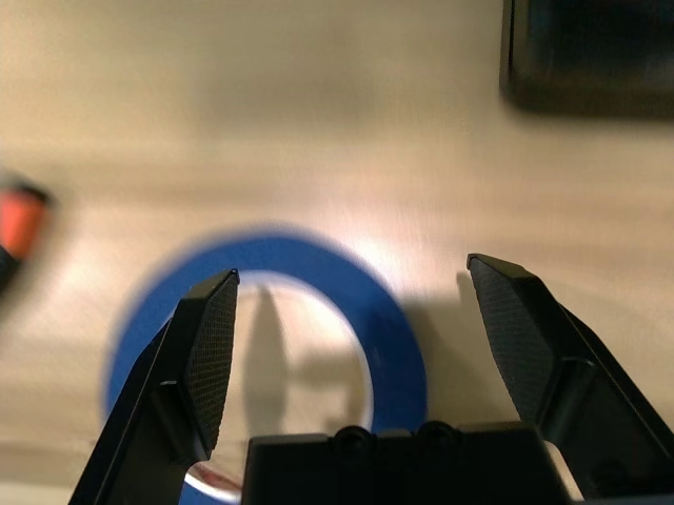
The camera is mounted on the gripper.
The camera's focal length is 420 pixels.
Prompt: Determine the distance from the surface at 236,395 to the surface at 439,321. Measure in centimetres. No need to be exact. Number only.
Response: 9

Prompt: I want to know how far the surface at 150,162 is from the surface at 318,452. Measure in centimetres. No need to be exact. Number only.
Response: 17

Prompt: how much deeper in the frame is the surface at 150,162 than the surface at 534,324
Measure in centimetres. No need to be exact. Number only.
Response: 10

